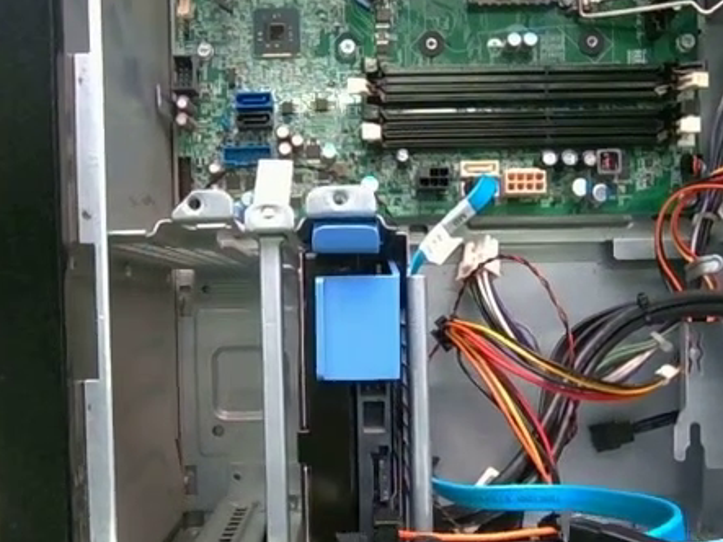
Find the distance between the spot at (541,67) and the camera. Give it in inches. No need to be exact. 12
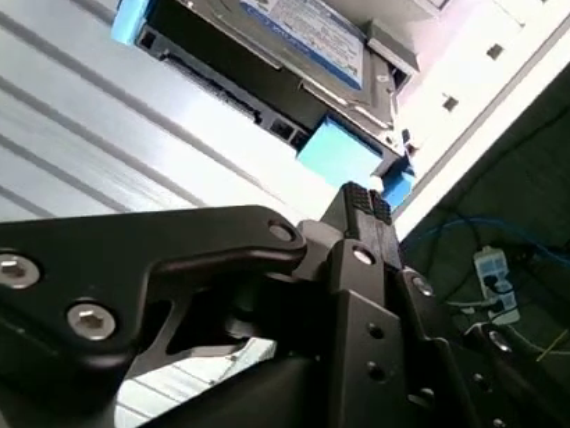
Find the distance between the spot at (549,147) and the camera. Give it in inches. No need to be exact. 47
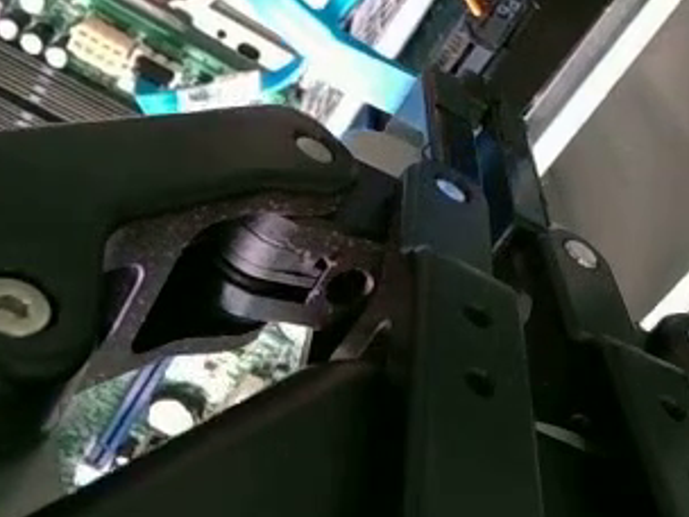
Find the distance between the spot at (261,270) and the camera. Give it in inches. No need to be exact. 4
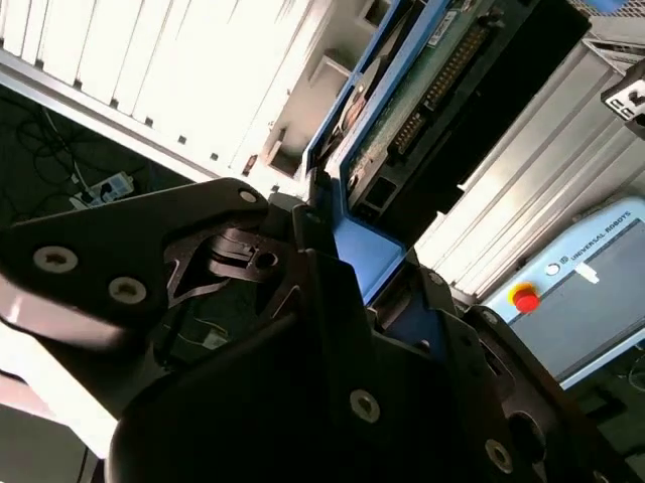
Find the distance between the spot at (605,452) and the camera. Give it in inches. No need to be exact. 4
